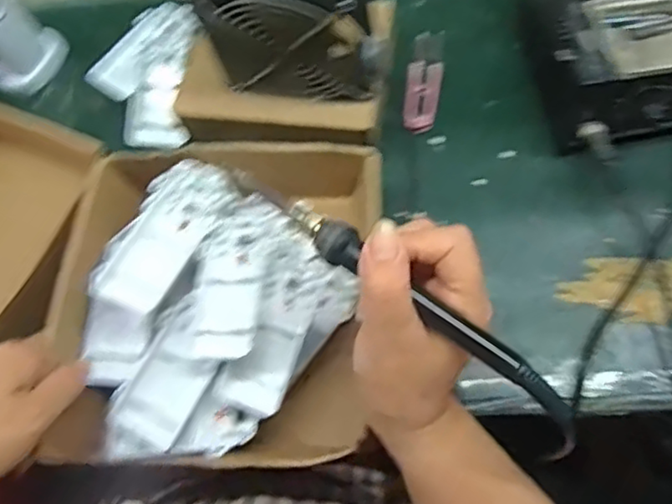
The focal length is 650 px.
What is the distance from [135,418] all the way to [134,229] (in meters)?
0.124

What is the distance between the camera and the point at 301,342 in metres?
0.427

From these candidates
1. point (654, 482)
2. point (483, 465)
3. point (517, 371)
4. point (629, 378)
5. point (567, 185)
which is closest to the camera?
point (517, 371)

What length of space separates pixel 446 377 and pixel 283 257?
161 mm

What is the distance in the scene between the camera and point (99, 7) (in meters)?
0.616

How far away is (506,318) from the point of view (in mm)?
487

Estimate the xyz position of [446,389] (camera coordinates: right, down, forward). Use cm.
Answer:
(5.8, 7.0, 34.1)

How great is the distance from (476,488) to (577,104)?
0.996 ft

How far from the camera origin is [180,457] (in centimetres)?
43.1

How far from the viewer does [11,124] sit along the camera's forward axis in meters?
0.590

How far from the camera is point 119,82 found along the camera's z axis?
580 millimetres

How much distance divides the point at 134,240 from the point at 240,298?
0.087 m

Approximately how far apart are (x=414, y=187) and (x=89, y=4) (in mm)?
362

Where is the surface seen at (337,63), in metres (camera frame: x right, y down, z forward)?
(0.001, -0.141, 0.475)

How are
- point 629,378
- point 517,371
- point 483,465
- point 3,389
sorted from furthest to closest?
point 629,378 → point 3,389 → point 483,465 → point 517,371

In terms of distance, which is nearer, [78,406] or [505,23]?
[78,406]

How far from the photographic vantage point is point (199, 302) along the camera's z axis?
44.0cm

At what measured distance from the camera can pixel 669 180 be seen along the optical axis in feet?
1.643

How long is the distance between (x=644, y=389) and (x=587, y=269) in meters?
0.090

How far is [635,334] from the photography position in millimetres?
468

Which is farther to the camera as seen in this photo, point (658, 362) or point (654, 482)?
point (654, 482)

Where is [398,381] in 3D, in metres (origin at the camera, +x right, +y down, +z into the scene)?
(0.032, 0.063, 0.332)

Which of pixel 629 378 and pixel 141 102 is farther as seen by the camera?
pixel 141 102
